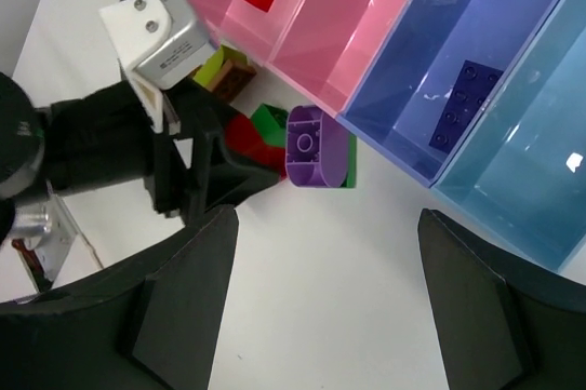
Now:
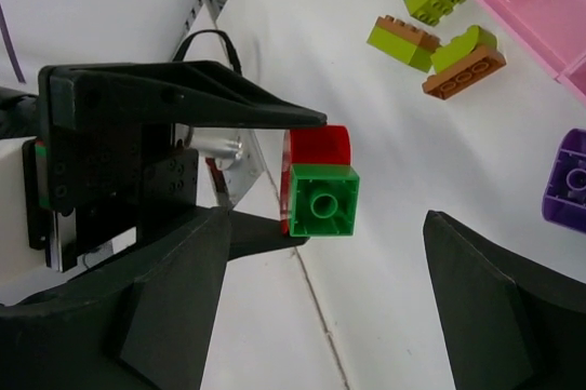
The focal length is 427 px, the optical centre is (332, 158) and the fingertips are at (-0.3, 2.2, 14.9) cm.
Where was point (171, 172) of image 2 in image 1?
out of view
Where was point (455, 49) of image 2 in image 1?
[210, 67]
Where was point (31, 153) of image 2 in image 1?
out of view
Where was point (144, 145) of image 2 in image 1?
out of view
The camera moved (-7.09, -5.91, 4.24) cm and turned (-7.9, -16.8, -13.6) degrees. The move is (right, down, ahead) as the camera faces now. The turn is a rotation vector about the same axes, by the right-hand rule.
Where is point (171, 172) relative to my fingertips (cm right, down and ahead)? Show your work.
Same point in image 1: out of view, so can't triangulate
Estimated depth: about 24.1 cm
Right of the camera = (x - centre x) * depth / focal length = (171 - 332) * 24.1 / 427 = -9.1 cm
Down from the camera = (y - centre y) * depth / focal length = (172 - 158) * 24.1 / 427 = 0.8 cm
Offset = (right, down, depth) - fingertips = (-9.1, 0.8, 24.1) - (-0.3, 2.2, 14.9) = (-8.8, -1.4, 9.2) cm
Between the fingers? no
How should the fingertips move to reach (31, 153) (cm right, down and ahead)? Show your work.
Same point in image 1: out of view, so can't triangulate
Estimated depth: about 17.3 cm
Right of the camera: about -12.4 cm
Down from the camera: about -0.2 cm
Offset = (right, down, depth) - fingertips = (-12.4, -0.2, 17.3) - (-0.3, 2.2, 14.9) = (-12.1, -2.4, 2.4) cm
Between the fingers? no
